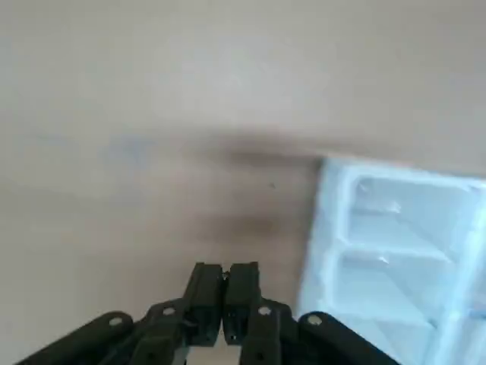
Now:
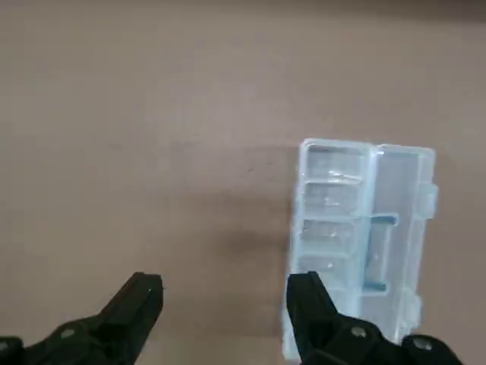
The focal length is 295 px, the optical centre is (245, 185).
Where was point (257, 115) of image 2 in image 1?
[253, 97]
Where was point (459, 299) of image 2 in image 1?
out of view
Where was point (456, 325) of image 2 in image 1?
out of view
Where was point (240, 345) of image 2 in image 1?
out of view
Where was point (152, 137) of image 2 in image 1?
[66, 127]
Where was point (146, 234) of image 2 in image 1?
[65, 284]
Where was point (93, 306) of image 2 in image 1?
out of view
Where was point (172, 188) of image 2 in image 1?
[105, 217]
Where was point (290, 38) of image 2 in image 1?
out of view
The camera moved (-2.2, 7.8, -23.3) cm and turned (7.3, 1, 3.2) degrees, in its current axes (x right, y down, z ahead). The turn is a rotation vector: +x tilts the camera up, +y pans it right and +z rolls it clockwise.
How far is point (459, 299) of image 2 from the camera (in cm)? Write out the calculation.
In image 1: out of view, so can't triangulate
Depth by eye ≈ 56.6 cm
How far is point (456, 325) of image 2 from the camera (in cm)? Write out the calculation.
In image 1: out of view, so can't triangulate
Depth by eye ≈ 57.1 cm
